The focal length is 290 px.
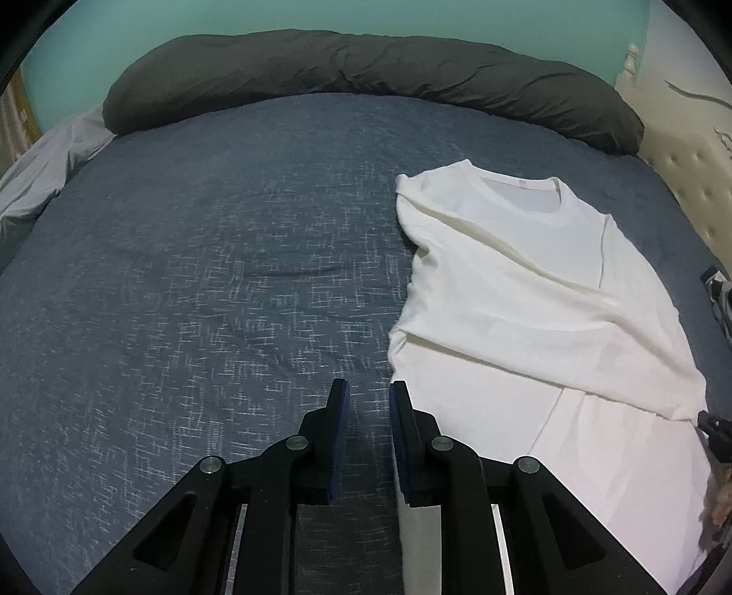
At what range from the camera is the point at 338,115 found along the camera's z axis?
50.7 centimetres

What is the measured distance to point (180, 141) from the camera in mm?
462

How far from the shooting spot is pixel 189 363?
7.78 inches

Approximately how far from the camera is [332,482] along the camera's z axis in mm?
67

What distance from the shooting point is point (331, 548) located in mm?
126

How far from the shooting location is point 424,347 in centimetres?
20.7

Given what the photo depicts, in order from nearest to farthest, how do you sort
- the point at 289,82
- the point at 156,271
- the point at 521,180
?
1. the point at 156,271
2. the point at 521,180
3. the point at 289,82

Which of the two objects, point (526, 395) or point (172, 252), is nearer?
point (526, 395)

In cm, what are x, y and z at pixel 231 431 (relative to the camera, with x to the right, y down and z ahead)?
(-9.5, 9.3, 17.0)

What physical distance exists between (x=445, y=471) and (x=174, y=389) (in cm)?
20.9

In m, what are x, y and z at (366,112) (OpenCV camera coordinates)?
(0.002, -0.393, 0.522)

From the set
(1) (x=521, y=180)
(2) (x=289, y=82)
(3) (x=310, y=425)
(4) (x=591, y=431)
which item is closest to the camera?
(3) (x=310, y=425)

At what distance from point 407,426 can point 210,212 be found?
13.28 inches

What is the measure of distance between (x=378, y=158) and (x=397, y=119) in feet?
0.67

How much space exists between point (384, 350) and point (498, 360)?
9.0 cm

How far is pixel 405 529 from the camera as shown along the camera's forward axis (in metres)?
0.13

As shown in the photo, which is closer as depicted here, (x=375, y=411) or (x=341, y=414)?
(x=341, y=414)

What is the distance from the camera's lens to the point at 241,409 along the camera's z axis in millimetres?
181

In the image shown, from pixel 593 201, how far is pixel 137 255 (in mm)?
748

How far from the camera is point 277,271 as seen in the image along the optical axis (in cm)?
25.8

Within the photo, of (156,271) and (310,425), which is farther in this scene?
(156,271)

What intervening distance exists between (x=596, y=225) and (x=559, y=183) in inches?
4.05

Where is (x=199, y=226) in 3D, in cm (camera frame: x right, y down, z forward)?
(-19.9, -8.6, 29.6)
